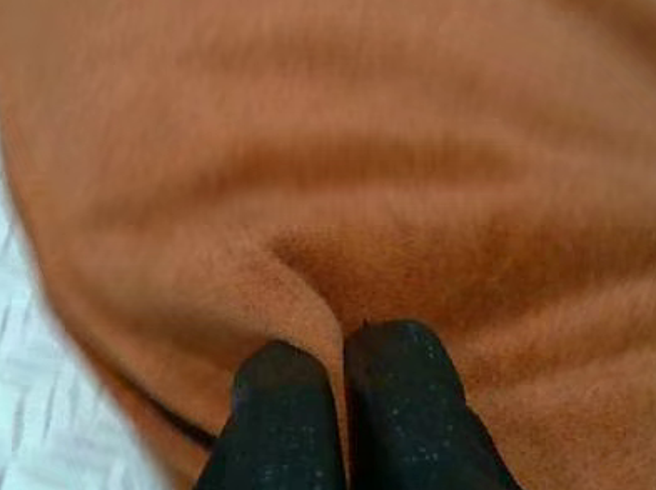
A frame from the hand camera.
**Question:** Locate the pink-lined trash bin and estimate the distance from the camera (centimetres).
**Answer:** Not in this picture

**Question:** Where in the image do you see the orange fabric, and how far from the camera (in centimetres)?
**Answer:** <444, 204>, 11.2 cm

